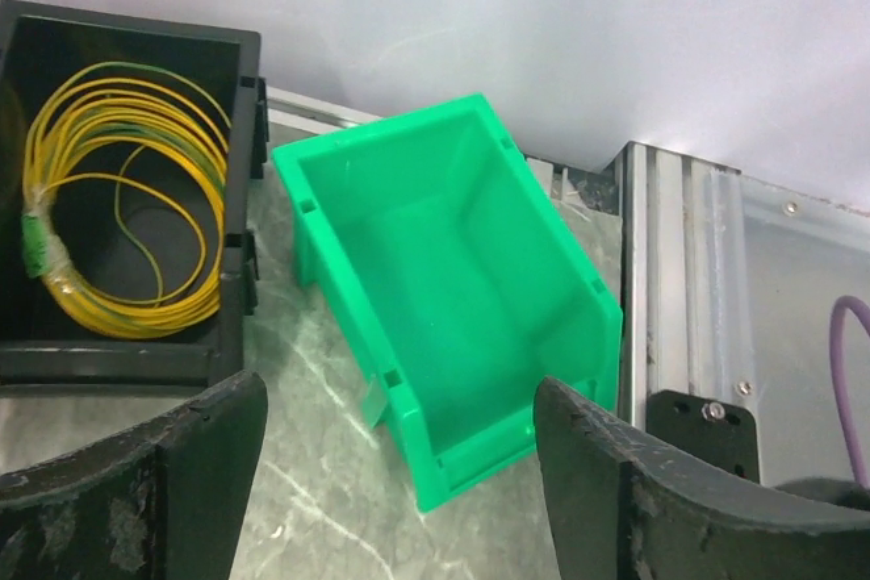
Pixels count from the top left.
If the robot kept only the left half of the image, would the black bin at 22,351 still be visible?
yes
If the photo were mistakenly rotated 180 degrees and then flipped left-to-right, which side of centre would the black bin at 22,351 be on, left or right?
left
